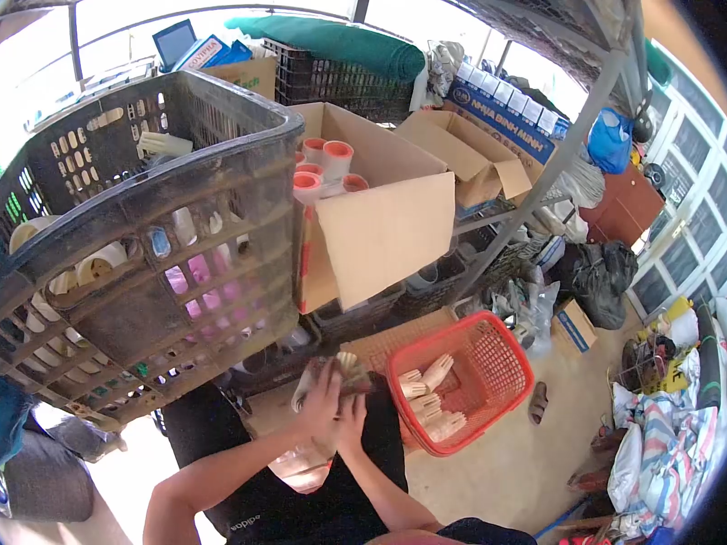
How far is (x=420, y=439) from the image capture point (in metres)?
0.578

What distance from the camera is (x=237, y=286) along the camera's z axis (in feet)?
0.791

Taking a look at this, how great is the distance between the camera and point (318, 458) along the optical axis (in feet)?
2.877

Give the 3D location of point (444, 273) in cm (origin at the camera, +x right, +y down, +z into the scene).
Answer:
(33.8, 0.4, 113.8)

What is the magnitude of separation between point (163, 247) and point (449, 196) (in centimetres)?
35.1

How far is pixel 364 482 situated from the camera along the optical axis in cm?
41.1

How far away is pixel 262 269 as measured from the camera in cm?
25.2

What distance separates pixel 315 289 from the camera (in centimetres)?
36.1

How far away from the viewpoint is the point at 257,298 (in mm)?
279

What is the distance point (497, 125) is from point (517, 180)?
277mm

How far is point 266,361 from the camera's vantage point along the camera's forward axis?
0.815 metres

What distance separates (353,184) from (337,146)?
7.6cm

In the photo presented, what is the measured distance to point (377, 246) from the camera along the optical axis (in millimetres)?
309

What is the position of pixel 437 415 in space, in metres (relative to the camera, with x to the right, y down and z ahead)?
(0.230, 0.422, 0.740)

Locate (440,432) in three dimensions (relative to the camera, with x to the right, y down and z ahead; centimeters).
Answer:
(22.3, 44.2, 67.1)
